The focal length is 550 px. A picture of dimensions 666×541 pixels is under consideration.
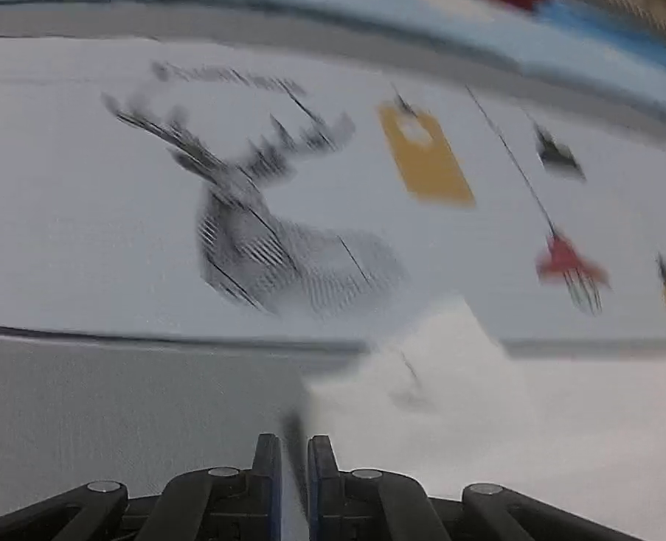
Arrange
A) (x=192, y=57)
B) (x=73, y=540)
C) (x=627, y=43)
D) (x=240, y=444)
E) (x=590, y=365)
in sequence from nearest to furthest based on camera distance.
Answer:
(x=73, y=540)
(x=240, y=444)
(x=590, y=365)
(x=192, y=57)
(x=627, y=43)

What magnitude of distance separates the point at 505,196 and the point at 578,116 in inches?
10.69

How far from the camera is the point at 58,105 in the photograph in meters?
0.357

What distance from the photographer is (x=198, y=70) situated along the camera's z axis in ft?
1.414

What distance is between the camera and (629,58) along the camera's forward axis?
829 mm

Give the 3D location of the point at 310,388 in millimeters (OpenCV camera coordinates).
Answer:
(-11, 57, 265)

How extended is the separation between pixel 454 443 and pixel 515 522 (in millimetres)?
195

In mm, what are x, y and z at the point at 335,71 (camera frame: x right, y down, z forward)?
(4, -186, 491)

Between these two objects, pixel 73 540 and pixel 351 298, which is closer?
pixel 73 540

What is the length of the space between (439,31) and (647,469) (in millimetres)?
530

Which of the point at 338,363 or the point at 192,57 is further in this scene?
the point at 192,57

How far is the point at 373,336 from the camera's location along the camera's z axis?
30.6cm

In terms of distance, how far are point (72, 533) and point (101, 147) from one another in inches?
12.56

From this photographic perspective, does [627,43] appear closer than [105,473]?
No

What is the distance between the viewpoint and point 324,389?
26.3cm

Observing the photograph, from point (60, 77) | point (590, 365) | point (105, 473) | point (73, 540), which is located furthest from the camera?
point (60, 77)

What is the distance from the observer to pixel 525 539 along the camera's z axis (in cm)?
7.6

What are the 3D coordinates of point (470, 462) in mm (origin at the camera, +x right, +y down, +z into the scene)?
(72, 97, 265)

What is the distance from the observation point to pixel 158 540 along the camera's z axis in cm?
7.3

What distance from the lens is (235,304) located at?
293mm

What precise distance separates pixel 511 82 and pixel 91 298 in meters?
0.544

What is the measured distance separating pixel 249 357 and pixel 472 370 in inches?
4.93

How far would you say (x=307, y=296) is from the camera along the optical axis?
31.1 cm
